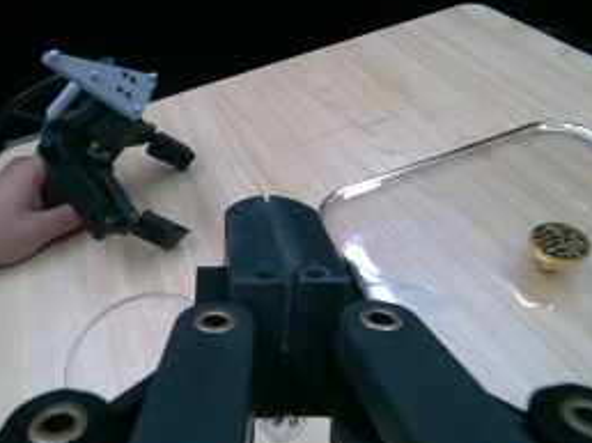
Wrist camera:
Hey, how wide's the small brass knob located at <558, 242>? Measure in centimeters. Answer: That'd be about 3.4 centimeters.
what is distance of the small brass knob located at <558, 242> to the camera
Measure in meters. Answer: I'd estimate 0.309 meters.
